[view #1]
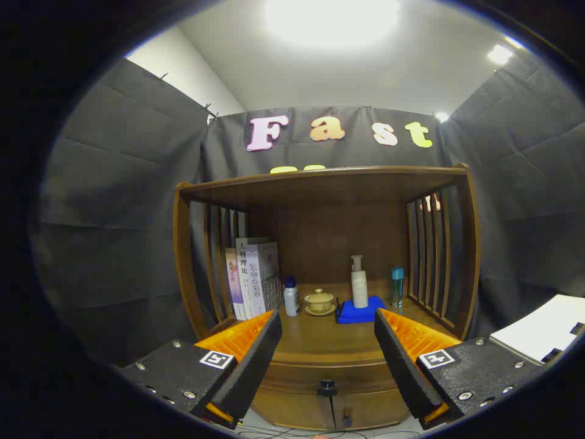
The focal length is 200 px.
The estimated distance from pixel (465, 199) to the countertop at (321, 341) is 43.9 cm.
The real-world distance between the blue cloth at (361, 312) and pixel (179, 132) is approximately 136.3 cm.
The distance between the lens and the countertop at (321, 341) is 35.0 cm.
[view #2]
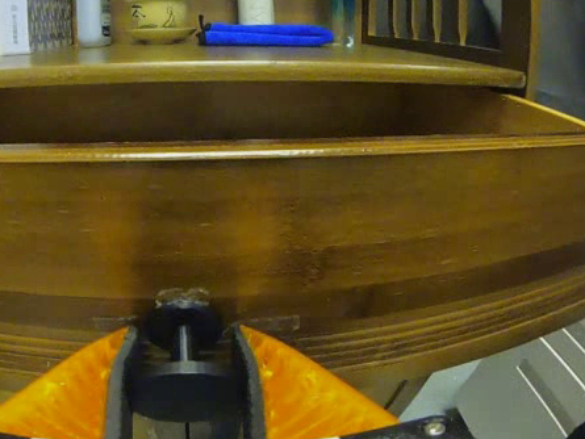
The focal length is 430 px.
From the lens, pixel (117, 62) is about 23.4 cm away.
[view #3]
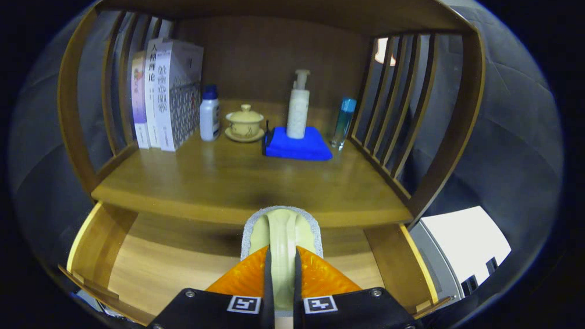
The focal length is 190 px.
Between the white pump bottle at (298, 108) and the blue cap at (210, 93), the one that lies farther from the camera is the white pump bottle.
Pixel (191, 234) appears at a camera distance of 28.9 cm.
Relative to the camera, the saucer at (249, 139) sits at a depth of 39.0 cm.
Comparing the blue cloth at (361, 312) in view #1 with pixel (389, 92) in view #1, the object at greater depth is pixel (389, 92) in view #1.
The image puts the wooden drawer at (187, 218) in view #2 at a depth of 13.5 cm.
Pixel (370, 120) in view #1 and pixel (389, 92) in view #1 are 114.2 cm apart.
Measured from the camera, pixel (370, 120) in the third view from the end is 119.2 cm away.
